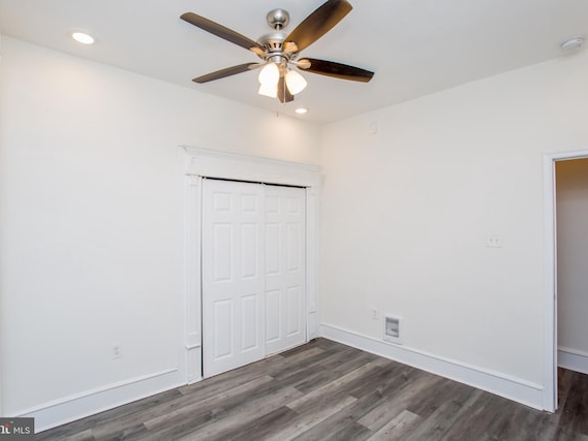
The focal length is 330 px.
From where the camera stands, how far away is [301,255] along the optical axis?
4.24 m

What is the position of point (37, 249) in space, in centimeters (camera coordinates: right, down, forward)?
(-189, 21, 243)

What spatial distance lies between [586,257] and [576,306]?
518 millimetres

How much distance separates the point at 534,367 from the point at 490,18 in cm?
270

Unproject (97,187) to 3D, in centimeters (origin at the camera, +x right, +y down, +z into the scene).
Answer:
(-160, -27, 269)

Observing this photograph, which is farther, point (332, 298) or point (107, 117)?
point (332, 298)

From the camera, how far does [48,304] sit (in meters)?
2.47

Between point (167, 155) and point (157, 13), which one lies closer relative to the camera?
point (157, 13)

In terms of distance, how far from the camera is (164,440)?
2.31 meters

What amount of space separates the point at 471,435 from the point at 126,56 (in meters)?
3.86

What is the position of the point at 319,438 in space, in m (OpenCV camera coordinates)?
(0.18, 1.55, 2.35)

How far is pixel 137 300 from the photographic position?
289 cm

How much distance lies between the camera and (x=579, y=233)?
134 inches

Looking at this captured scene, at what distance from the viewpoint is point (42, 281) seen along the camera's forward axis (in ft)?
8.03

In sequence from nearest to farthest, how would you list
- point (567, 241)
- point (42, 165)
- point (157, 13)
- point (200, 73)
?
point (157, 13) → point (42, 165) → point (200, 73) → point (567, 241)

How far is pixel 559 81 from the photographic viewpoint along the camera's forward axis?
2642 mm

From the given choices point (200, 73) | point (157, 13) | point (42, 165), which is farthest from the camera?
point (200, 73)

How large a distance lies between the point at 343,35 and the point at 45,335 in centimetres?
308

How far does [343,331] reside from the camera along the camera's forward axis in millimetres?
4185

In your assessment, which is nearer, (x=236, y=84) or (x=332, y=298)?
(x=236, y=84)

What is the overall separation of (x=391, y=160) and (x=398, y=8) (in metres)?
1.87

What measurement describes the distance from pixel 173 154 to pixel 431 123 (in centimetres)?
260

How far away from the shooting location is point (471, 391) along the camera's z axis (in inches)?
117
